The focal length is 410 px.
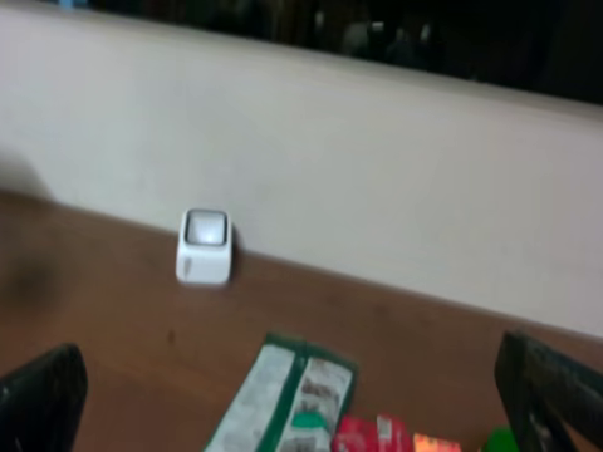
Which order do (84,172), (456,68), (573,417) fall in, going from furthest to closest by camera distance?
(84,172)
(456,68)
(573,417)

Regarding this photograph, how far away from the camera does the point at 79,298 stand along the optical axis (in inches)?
23.94

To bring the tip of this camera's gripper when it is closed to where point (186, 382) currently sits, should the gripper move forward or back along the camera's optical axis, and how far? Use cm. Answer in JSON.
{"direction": "forward", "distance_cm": 41.8}

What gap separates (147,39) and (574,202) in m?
0.752

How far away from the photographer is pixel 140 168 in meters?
0.775

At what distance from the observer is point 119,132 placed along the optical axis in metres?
0.749

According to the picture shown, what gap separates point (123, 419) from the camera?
451 millimetres

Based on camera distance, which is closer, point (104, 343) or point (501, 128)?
point (104, 343)

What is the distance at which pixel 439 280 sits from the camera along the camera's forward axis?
776 millimetres

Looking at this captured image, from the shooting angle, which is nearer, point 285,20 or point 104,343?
point 104,343

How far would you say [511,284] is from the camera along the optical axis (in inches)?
29.75

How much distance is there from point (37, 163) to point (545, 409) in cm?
95.6

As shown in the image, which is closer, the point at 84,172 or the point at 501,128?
the point at 501,128

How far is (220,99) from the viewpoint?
0.692 metres

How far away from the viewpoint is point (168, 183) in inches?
30.70

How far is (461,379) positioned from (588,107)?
452 mm

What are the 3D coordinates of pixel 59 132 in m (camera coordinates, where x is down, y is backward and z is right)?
(-0.183, -0.771, -0.474)

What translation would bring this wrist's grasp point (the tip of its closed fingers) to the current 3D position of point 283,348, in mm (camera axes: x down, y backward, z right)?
(140, -485, -22)

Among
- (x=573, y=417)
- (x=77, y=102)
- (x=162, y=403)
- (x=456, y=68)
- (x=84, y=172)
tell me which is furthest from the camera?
(x=84, y=172)

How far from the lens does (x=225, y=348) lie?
575mm

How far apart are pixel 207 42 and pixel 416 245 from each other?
503mm

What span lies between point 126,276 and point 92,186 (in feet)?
0.839

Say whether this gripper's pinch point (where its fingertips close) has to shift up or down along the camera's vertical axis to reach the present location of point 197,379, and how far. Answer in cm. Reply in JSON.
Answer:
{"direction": "down", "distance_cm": 16.4}

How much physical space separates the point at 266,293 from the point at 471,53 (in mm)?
498

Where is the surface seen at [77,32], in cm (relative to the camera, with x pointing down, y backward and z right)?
(-33.6, -68.0, -38.8)

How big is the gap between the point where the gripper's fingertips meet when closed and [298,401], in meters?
0.420

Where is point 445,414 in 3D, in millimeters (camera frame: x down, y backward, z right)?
(252, -549, 191)
